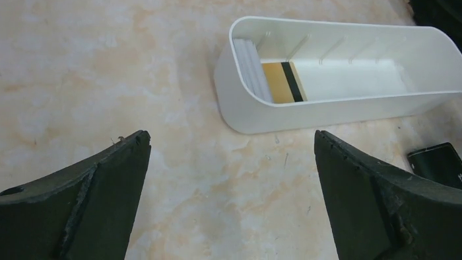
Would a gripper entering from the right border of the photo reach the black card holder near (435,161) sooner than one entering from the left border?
yes
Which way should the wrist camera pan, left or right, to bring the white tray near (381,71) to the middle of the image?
right
